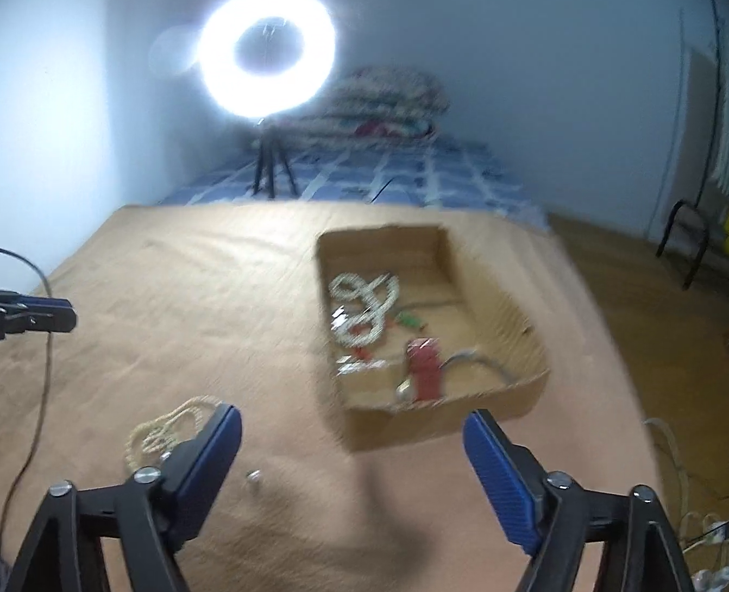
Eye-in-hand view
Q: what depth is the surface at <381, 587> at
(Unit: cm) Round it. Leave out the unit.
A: 16
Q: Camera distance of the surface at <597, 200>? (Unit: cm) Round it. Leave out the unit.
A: 151
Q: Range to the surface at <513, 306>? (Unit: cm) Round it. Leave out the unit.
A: 30
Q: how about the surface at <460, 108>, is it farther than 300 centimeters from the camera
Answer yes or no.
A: no
